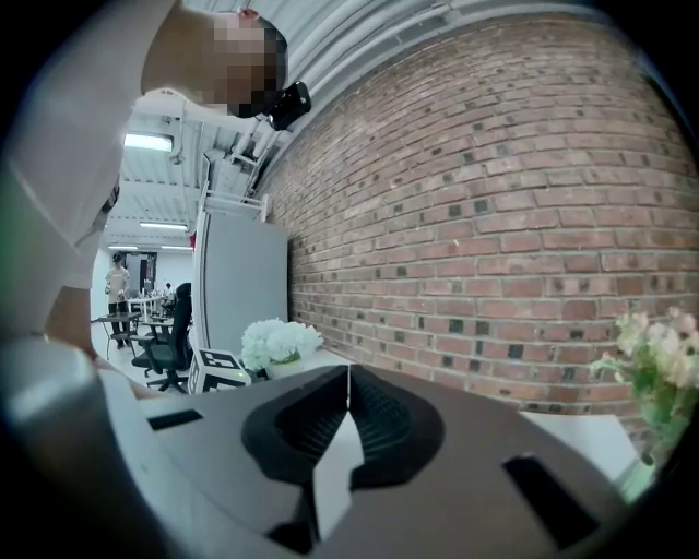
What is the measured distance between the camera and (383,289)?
2.009 feet

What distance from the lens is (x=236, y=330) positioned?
0.781 meters

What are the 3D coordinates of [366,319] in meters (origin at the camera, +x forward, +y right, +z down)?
(0.670, 0.067, 0.162)

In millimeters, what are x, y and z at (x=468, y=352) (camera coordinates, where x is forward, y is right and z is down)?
(402, 345, 211)

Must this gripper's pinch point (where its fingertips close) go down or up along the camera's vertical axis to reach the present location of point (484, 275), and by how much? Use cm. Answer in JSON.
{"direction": "up", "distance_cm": 6.6}

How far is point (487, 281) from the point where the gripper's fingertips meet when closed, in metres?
0.469

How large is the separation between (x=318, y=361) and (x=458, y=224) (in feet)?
2.673

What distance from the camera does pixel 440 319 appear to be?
0.466 m

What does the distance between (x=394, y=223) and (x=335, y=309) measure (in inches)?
18.89

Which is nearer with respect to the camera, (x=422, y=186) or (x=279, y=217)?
(x=422, y=186)

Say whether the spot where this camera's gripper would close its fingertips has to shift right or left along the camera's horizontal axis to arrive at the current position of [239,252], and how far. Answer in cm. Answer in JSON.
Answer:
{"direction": "left", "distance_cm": 60.1}

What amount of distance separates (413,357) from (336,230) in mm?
649

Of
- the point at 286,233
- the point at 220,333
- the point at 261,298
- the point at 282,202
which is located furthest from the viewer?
the point at 282,202

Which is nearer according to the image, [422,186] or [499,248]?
[499,248]

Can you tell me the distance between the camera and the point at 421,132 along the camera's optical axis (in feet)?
1.568

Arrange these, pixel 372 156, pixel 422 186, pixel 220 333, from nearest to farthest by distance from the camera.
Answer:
pixel 422 186 → pixel 372 156 → pixel 220 333

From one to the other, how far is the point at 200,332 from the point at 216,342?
0.100m

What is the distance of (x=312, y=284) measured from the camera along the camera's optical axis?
37.06 inches

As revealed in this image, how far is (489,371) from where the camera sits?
1.148 feet

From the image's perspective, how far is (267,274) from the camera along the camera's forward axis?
0.925 m

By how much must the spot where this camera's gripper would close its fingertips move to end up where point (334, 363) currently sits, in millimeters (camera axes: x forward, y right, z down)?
(627, -67, 340)

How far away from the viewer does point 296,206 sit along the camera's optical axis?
3.603 feet

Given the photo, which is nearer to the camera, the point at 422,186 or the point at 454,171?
the point at 454,171

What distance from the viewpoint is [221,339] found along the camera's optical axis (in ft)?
2.345

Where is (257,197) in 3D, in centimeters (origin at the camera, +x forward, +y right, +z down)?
(191.2, -125.1, -112.3)

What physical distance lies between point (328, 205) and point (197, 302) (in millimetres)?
848

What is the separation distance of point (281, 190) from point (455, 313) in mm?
1576
